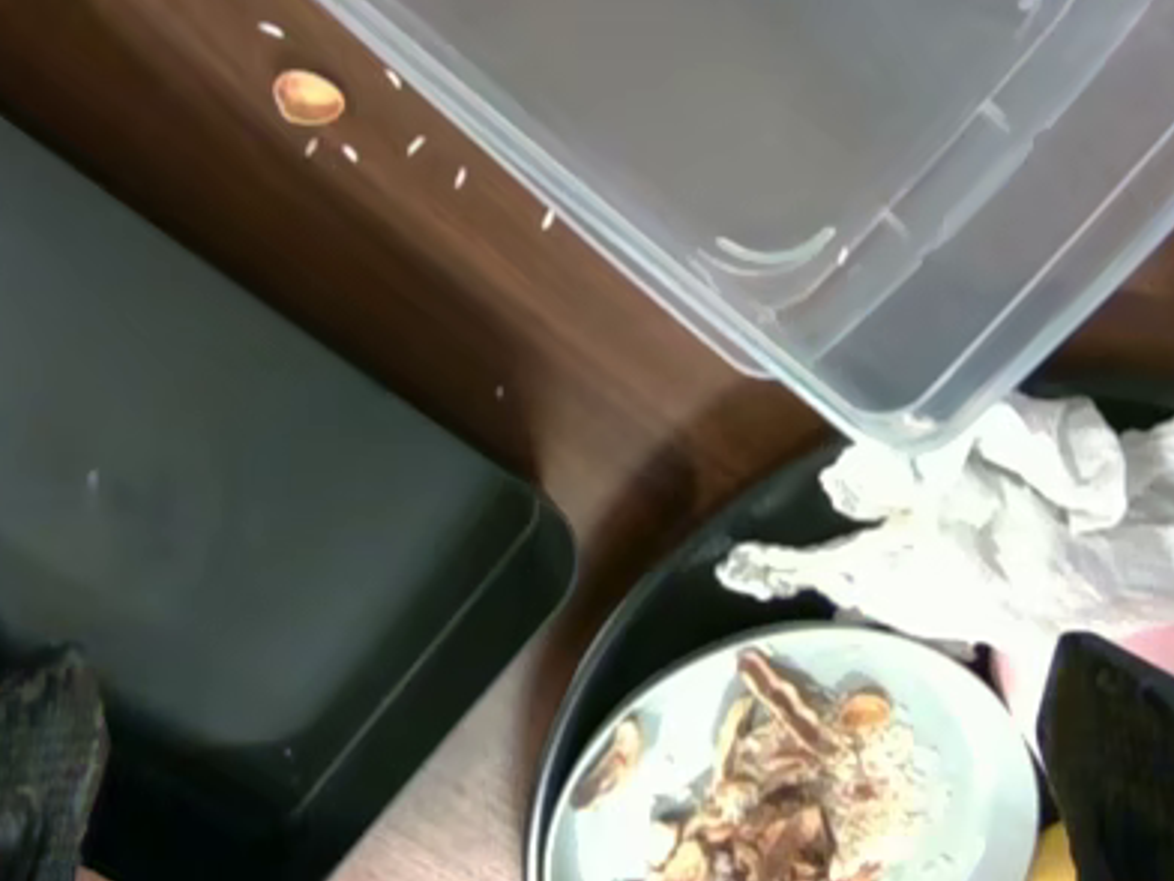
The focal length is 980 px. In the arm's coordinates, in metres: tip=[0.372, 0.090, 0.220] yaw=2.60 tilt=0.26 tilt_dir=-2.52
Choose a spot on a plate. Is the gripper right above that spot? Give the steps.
Plate: pixel (974, 762)
Going straight down, the gripper lands at: (506, 297)
Gap right in the image: about 0.174 m
Gap up in the image: about -0.175 m
Image right, in the arm's axes = (cos(yaw), sin(yaw)) = (cos(2.60), sin(2.60)) = (-0.857, 0.516)
Image up, in the arm's axes = (-sin(yaw), cos(yaw)) = (-0.516, -0.857)
Move = gap right * image right + gap up * image up = 0.174 * (-0.857, 0.516) + (-0.175) * (-0.516, -0.857) = (-0.059, 0.240) m
New position = tip + move = (0.372, 0.090) + (-0.059, 0.240) = (0.313, 0.330) m
Distance to move = sqrt((-0.059)^2 + 0.240^2) = 0.247 m
Lined up (within 0.02 m)? 0.247 >= 0.02, so no
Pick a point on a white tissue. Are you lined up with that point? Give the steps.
White tissue: pixel (1061, 528)
Going straight down, the gripper lands at: (506, 297)
Gap right in the image: about 0.179 m
Gap up in the image: about -0.071 m
Image right, in the arm's axes = (cos(yaw), sin(yaw)) = (cos(2.60), sin(2.60)) = (-0.857, 0.516)
Image up, in the arm's axes = (-sin(yaw), cos(yaw)) = (-0.516, -0.857)
Move = gap right * image right + gap up * image up = 0.179 * (-0.857, 0.516) + (-0.071) * (-0.516, -0.857) = (-0.117, 0.153) m
New position = tip + move = (0.372, 0.090) + (-0.117, 0.153) = (0.255, 0.243) m
Distance to move = sqrt((-0.117)^2 + 0.153^2) = 0.193 m
Lined up (within 0.02 m)? 0.193 >= 0.02, so no
